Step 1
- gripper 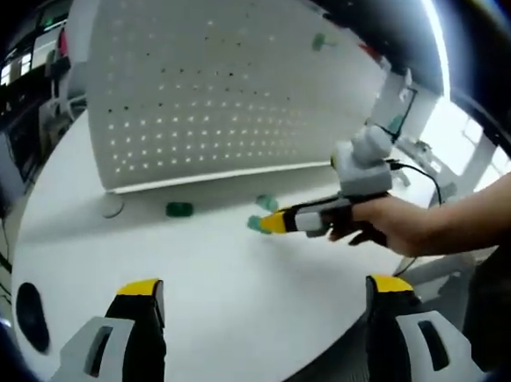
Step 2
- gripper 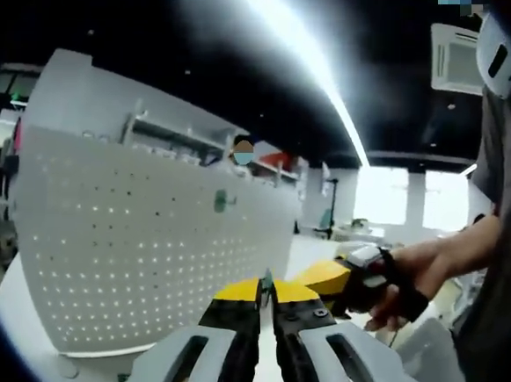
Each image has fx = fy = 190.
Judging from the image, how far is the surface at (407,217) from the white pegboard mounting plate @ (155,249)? Roughly 548.5 cm
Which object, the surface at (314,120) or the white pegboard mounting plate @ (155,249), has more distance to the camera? The surface at (314,120)
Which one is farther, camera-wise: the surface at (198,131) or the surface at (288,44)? The surface at (198,131)
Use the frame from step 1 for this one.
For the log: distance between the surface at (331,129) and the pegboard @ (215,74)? Roughly 35.4 cm
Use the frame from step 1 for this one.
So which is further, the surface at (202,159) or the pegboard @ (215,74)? The surface at (202,159)
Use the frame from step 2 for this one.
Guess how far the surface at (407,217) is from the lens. Roughly 374.9 cm
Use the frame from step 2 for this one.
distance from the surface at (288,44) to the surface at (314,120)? Roughly 195.0 cm
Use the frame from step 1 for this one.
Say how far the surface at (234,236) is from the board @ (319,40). Roughly 39.4 cm
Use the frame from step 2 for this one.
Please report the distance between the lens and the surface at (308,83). Roughly 241.2 cm
